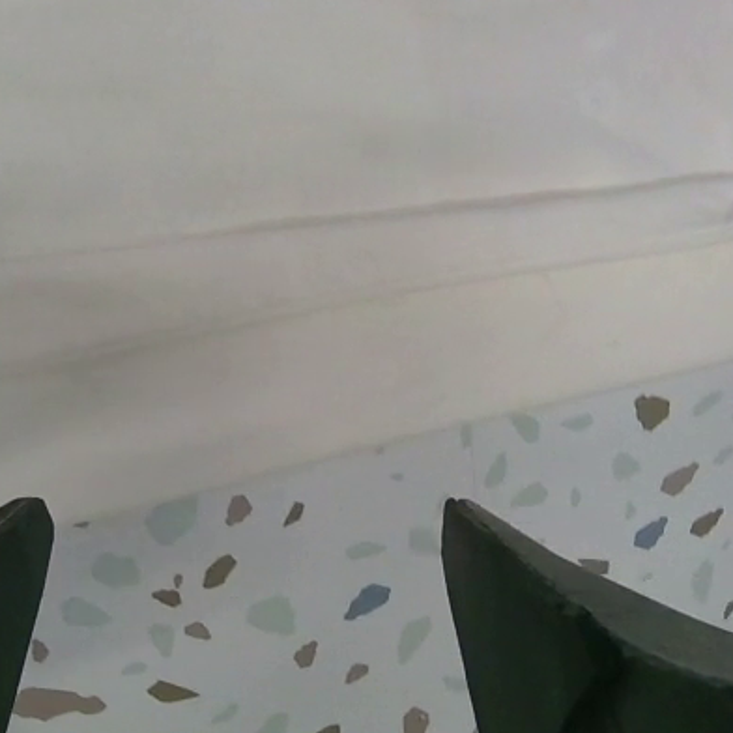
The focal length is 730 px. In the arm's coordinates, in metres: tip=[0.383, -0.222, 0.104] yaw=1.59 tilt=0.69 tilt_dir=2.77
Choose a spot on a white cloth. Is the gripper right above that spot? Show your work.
White cloth: at (98, 227)
Where the gripper would land: (169, 413)
Error right in the image ≈ -0.020 m
Error up in the image ≈ 0.057 m
Image right, in the arm's axes = (cos(yaw), sin(yaw)) = (cos(1.59), sin(1.59)) = (-0.019, 1.000)
Image up, in the arm's axes = (-sin(yaw), cos(yaw)) = (-1.000, -0.019)
Move = error right * image right + error up * image up = -0.020 * (-0.019, 1.000) + 0.057 * (-1.000, -0.019) = (-0.057, -0.021) m
Target = tip + move = (0.383, -0.222) + (-0.057, -0.021) = (0.326, -0.243) m
Length of the move = sqrt((-0.057)^2 + (-0.021)^2) = 0.061 m
Lined up (within 0.02 m)? 0.061 >= 0.02, so no
